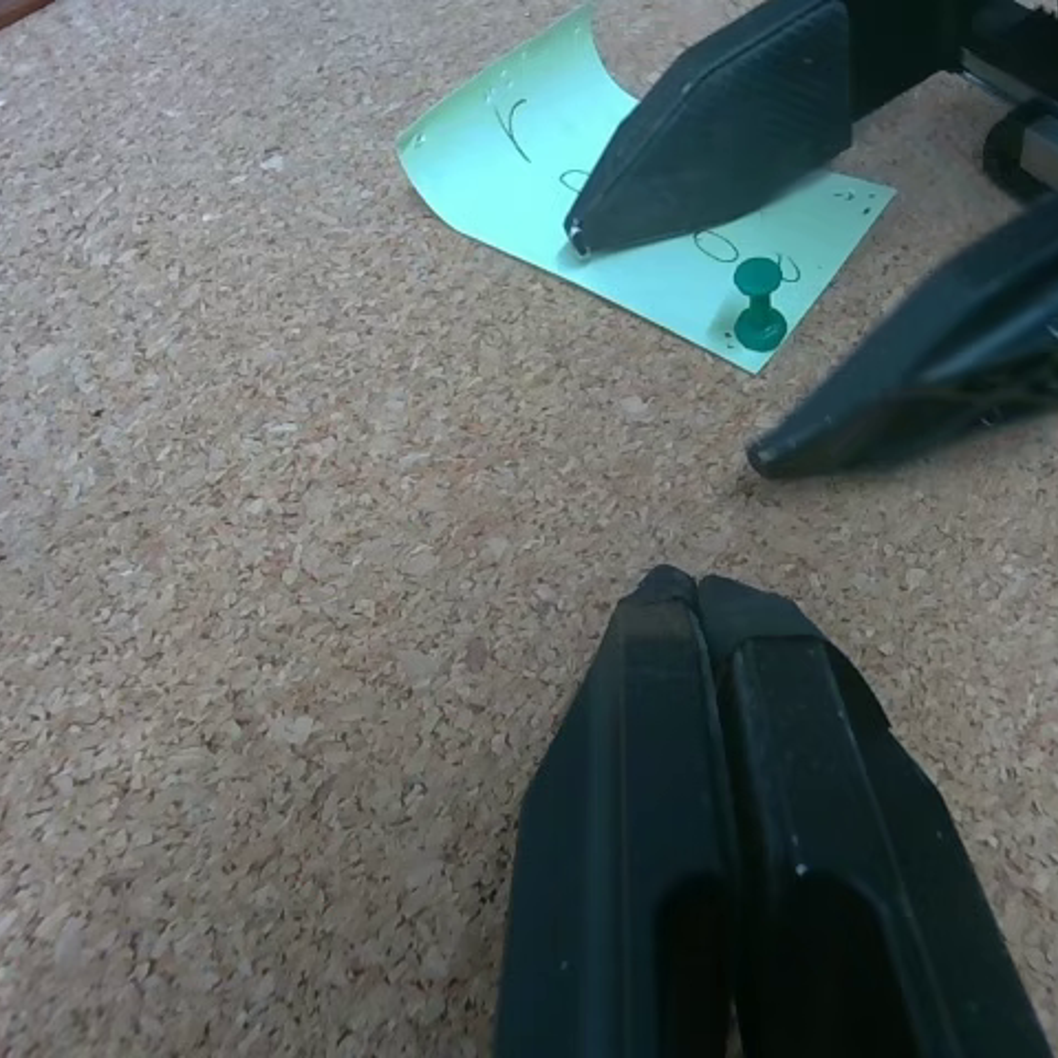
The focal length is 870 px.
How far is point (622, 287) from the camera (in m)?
0.136
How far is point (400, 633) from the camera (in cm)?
10.4
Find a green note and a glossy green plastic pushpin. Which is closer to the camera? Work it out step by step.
Green note: pixel (499, 159), depth ≈ 15.3 cm
Glossy green plastic pushpin: pixel (759, 329), depth ≈ 12.8 cm
Depths: 12.8 < 15.3
Answer: glossy green plastic pushpin
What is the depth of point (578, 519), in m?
0.113
